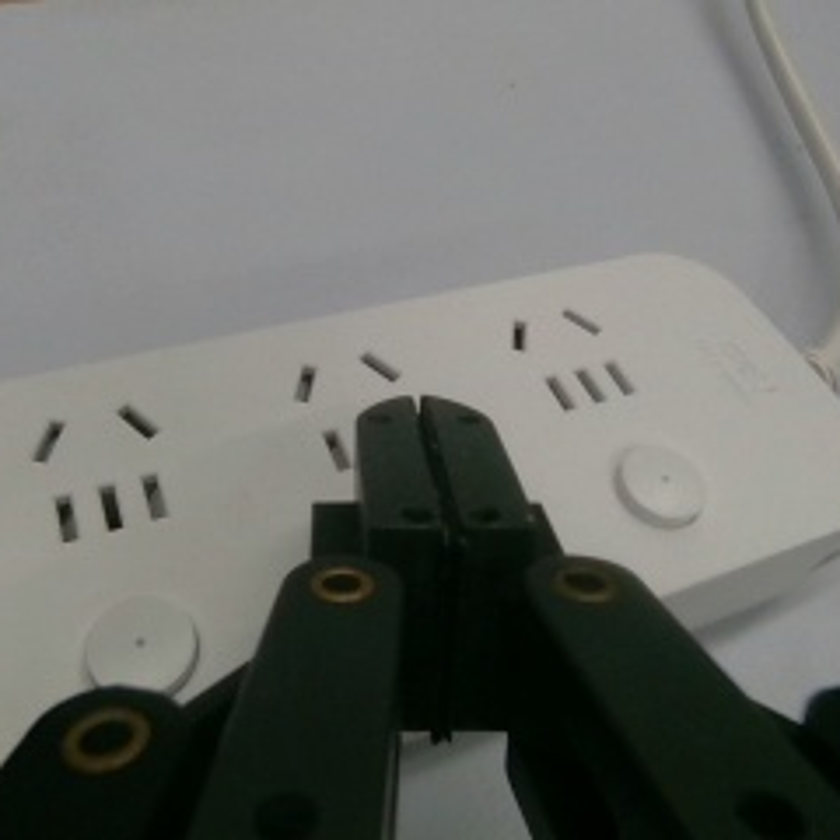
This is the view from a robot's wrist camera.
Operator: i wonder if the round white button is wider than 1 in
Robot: No.
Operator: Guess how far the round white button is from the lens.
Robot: 4.8 in.
